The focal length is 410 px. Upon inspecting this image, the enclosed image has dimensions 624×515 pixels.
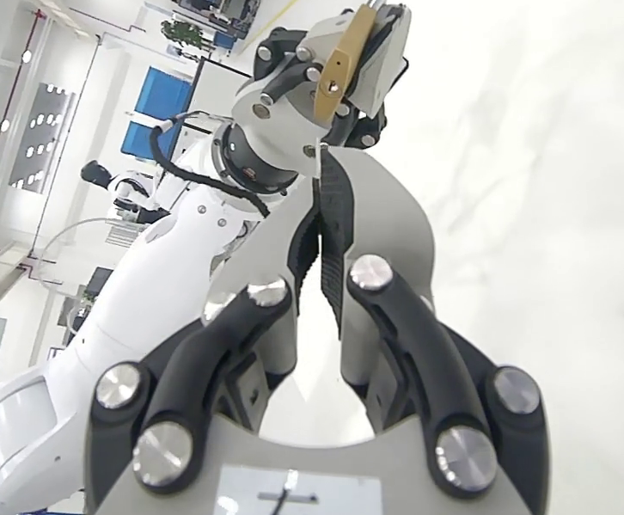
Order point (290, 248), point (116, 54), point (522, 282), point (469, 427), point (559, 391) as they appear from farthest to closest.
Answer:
point (116, 54) → point (522, 282) → point (559, 391) → point (290, 248) → point (469, 427)

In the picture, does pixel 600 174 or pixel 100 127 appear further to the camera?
pixel 100 127

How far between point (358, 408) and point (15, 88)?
22.368 ft

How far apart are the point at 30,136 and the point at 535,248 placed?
6.885 m

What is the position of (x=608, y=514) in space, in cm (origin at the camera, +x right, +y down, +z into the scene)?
(15.6, 13.6, 23.2)

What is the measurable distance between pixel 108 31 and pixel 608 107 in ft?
22.169

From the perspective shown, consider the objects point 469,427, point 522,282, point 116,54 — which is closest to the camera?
point 469,427

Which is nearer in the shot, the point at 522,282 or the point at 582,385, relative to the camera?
the point at 582,385

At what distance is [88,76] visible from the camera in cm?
545.1

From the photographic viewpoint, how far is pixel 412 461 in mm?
70

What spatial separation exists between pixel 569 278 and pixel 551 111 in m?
0.121

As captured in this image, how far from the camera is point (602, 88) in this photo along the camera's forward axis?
9.88 inches

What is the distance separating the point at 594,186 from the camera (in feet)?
0.828

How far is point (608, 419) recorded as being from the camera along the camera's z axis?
23.7 cm

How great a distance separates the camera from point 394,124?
47.5 cm

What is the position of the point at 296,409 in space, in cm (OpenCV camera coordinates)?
(-1.8, 20.7, 61.6)

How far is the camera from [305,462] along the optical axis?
0.234 feet

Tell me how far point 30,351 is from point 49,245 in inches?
57.56

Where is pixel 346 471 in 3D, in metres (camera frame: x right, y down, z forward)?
(0.006, 0.033, 0.070)

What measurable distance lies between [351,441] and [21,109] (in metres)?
6.779

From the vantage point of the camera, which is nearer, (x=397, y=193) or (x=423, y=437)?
(x=423, y=437)

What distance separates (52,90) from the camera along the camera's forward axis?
17.678 ft

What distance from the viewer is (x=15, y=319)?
5.656 m
